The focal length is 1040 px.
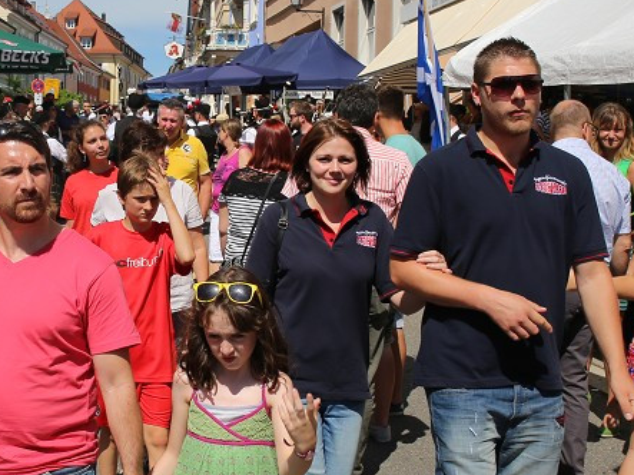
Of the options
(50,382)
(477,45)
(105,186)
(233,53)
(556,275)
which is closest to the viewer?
(50,382)

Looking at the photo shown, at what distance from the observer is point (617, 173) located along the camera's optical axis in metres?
5.74

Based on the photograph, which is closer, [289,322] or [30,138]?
[30,138]

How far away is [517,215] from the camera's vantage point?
3.46 m

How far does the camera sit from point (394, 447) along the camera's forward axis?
21.1ft

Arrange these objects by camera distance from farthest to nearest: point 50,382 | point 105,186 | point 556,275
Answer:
point 105,186, point 556,275, point 50,382

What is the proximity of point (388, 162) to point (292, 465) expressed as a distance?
322 cm

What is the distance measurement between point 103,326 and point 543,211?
1.48 metres

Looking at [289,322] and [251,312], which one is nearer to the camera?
[251,312]

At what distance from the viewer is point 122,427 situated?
3023 mm

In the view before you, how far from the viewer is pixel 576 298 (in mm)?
5662

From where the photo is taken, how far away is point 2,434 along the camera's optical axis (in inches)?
115

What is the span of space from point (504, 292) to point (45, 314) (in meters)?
1.41

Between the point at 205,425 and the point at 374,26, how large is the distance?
22797 mm

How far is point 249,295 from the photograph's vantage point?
3.07 metres

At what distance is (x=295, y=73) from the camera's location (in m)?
16.0

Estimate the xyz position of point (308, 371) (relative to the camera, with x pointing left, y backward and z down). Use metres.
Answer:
(0.04, -3.81, 0.49)

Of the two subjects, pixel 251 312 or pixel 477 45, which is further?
pixel 477 45

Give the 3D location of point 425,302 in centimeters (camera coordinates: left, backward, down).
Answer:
(-36, -357, 22)

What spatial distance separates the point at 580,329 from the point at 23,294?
11.6 ft

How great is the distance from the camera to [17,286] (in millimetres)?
2956

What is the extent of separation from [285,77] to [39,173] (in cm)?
1311

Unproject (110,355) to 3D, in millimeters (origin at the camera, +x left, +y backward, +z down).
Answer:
(609, -3012, 350)
